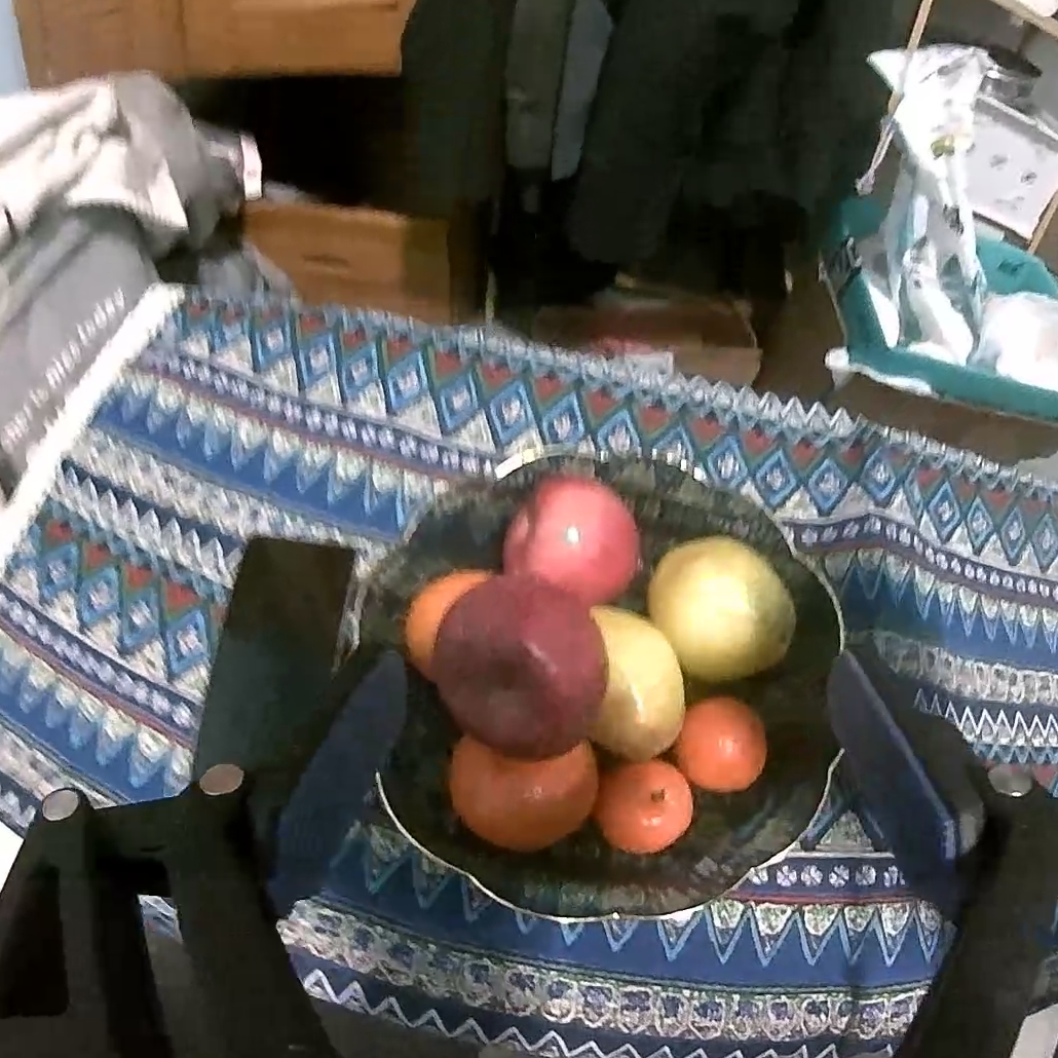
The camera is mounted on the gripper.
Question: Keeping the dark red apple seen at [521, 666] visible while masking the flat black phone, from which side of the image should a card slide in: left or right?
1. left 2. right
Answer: 1

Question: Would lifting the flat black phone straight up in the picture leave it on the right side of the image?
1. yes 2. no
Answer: 2

